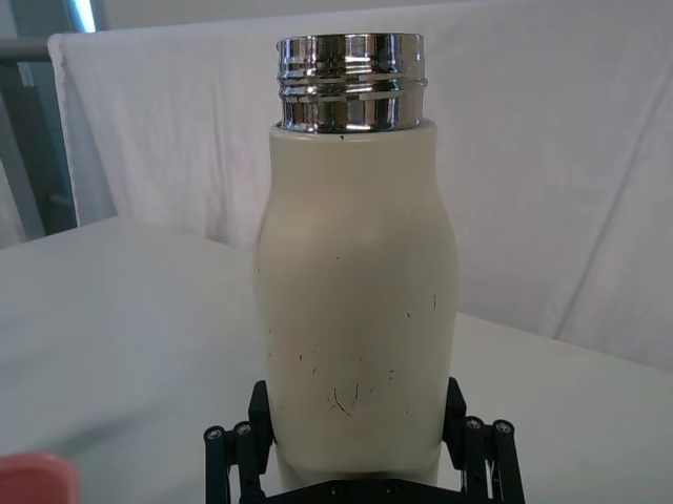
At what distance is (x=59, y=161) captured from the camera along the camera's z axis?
1.06 metres

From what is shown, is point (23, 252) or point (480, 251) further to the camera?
point (23, 252)

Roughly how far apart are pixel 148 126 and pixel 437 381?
73.5cm

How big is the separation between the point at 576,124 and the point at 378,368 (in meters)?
0.37

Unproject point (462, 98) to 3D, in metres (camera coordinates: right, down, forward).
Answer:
(0.128, -0.168, 0.432)

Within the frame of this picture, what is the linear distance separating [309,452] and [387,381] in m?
0.04

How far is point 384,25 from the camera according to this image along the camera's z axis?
18.00 inches

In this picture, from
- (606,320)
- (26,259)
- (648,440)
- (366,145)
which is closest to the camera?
(366,145)

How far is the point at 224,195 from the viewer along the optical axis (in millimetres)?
683

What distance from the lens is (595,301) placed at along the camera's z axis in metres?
0.42

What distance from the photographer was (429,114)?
45.8 centimetres

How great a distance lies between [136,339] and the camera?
40.9 centimetres

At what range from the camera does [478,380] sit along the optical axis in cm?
35.9

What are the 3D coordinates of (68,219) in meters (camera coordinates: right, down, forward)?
(-0.739, -0.106, 1.119)

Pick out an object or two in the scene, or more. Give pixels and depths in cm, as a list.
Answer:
- bottle [355,315]: 11.4 cm

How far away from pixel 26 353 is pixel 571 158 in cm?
54.9

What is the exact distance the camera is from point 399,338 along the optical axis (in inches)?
4.72

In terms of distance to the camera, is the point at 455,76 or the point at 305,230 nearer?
the point at 305,230
